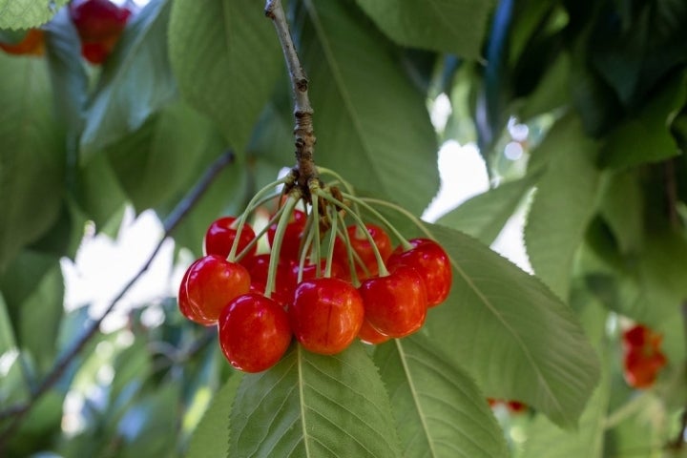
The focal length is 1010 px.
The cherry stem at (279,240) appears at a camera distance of 29 centimeters.
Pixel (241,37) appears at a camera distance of 37 centimeters.
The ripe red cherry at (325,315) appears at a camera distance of 27 centimeters.
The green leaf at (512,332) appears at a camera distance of 34 centimeters.
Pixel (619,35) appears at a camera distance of 43 centimeters.
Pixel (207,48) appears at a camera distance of 37 centimeters.
